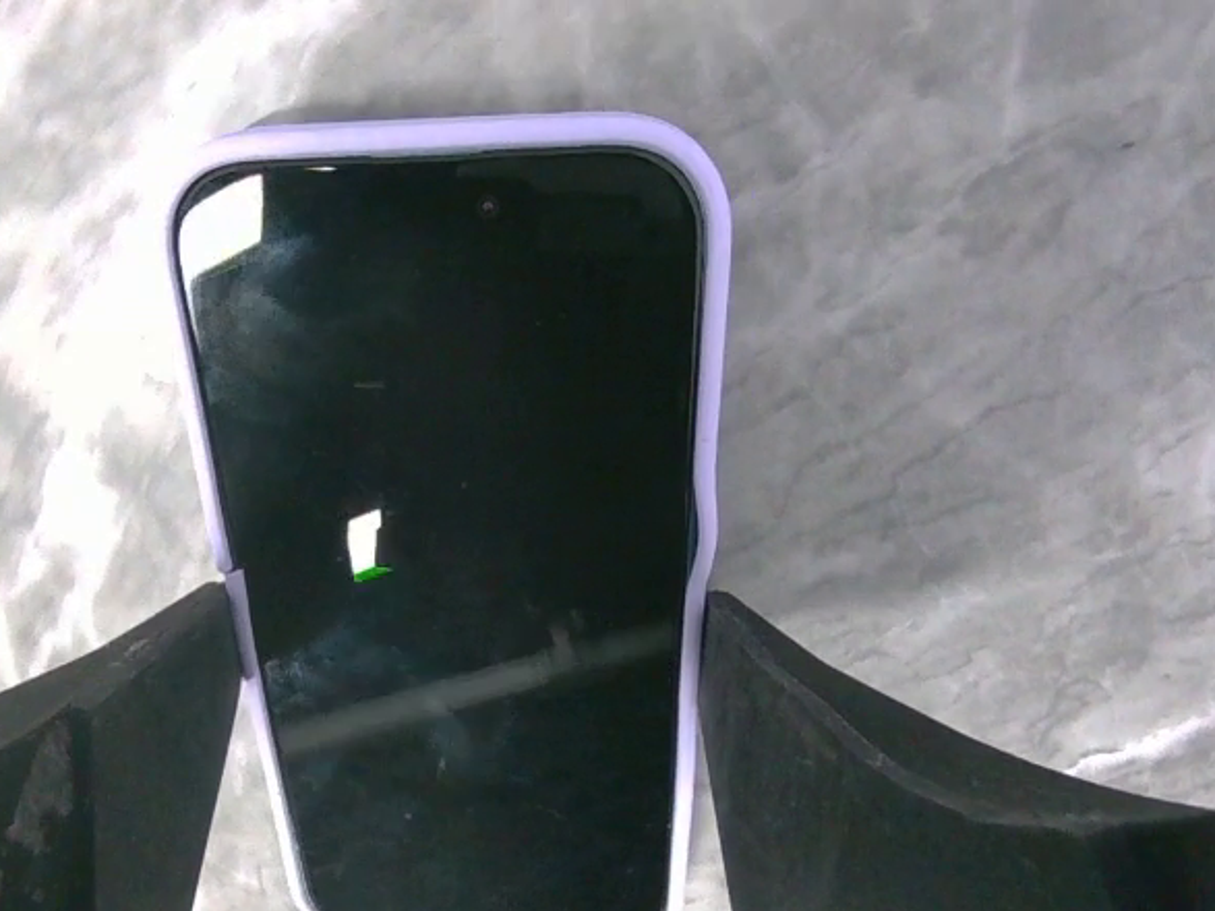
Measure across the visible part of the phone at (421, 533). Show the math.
Real size ≈ 7.8 cm
Endpoints: (210, 533), (715, 533)
Size in the image = 715 − 210 = 505 px
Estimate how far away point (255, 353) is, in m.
0.127
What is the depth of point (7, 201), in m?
0.132
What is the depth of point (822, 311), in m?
0.129
